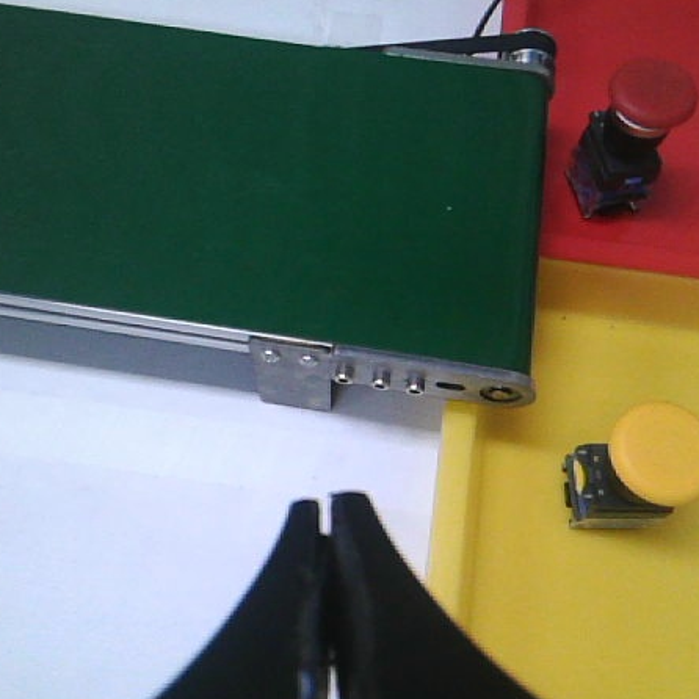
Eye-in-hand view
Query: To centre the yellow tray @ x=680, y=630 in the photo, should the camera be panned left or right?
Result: Right
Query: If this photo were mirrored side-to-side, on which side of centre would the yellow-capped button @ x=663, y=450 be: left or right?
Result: Left
